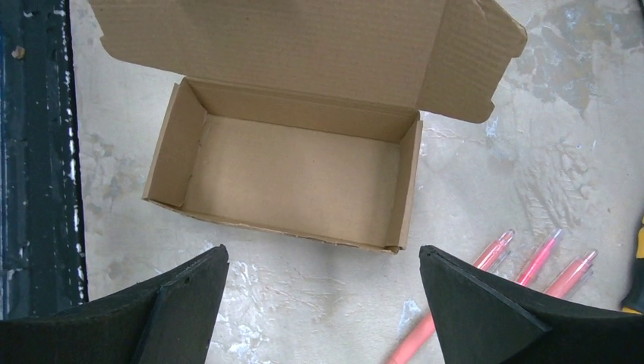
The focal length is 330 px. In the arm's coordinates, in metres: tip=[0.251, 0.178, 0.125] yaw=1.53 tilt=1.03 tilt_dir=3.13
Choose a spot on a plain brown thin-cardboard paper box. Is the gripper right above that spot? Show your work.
Plain brown thin-cardboard paper box: pixel (287, 151)
Where the gripper would land: (331, 250)
Error right in the image ≈ -0.037 m
Error up in the image ≈ 0.083 m
Image right, in the arm's axes = (cos(yaw), sin(yaw)) = (cos(1.53), sin(1.53)) = (0.041, 0.999)
Image up, in the arm's axes = (-sin(yaw), cos(yaw)) = (-0.999, 0.041)
Move = error right × image right + error up × image up = -0.037 × (0.041, 0.999) + 0.083 × (-0.999, 0.041) = (-0.084, -0.034) m
Goal = tip + move = (0.251, 0.178) + (-0.084, -0.034) = (0.167, 0.144) m
Length of the move = √((-0.084)² + (-0.034)²) = 0.091 m
Lined up (within 0.02 m)? 0.091 ≥ 0.02, so no
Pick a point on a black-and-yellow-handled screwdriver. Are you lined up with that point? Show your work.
Black-and-yellow-handled screwdriver: pixel (629, 303)
Where the gripper would land: (331, 250)
Error right in the image ≈ 0.212 m
Error up in the image ≈ -0.037 m
Image right, in the arm's axes = (cos(yaw), sin(yaw)) = (cos(1.53), sin(1.53)) = (0.041, 0.999)
Image up, in the arm's axes = (-sin(yaw), cos(yaw)) = (-0.999, 0.041)
Move = error right × image right + error up × image up = 0.212 × (0.041, 0.999) + (-0.037) × (-0.999, 0.041) = (0.046, 0.210) m
Goal = tip + move = (0.251, 0.178) + (0.046, 0.210) = (0.297, 0.388) m
Length of the move = √(0.046² + 0.210²) = 0.215 m
Lined up (within 0.02 m)? 0.215 ≥ 0.02, so no
